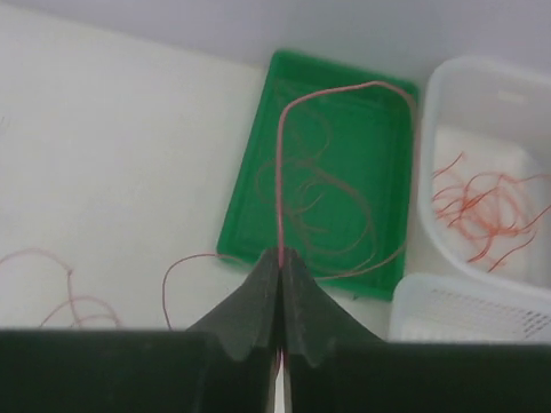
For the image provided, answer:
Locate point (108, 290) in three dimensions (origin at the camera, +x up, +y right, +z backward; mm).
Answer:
(-113, -227, -602)

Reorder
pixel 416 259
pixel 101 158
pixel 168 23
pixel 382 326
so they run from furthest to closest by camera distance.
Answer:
pixel 168 23 → pixel 101 158 → pixel 382 326 → pixel 416 259

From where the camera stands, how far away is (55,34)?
30.86 inches

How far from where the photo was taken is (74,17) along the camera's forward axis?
79.9 cm

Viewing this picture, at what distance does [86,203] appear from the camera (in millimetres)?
652

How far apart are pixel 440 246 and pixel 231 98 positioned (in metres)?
0.435

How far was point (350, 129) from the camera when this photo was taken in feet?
2.495

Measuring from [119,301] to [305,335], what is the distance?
0.575 metres

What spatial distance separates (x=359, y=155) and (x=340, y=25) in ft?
0.671

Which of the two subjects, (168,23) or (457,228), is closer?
(457,228)

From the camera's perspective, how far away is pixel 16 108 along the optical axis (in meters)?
0.708

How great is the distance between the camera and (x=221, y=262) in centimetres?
64.0

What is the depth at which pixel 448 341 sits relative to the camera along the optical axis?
60.7 centimetres

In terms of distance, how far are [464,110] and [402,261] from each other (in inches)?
11.95

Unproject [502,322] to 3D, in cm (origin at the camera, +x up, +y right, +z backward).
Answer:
(-15.2, 30.0, -58.1)

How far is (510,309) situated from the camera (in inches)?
21.74

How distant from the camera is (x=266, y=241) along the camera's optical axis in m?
0.653

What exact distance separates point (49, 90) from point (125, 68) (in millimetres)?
128

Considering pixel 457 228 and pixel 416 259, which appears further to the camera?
pixel 457 228

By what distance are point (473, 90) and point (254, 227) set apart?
0.407m

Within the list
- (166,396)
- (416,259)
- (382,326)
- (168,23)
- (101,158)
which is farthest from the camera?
(168,23)

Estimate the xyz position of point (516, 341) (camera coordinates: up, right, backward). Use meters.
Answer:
(-0.188, 0.336, -0.612)

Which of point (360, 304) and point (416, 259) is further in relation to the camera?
point (360, 304)
